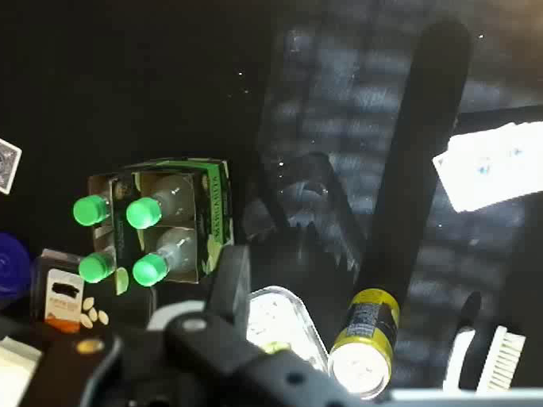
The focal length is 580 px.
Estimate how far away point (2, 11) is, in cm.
69.9
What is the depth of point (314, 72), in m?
0.62
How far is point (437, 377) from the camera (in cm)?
65.5
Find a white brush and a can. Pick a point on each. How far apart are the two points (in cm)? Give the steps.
White brush: at (506, 344), depth ≈ 59.4 cm
Can: at (361, 356), depth ≈ 51.6 cm
Gap across the image ≈ 15.6 cm
Depth gap = 59.4 - 51.6 = 7.8 cm
Straight-line distance = sqrt(gap across the image^2 + depth gap^2) = sqrt(15.6^2 + 7.8^2) = 17.4 cm
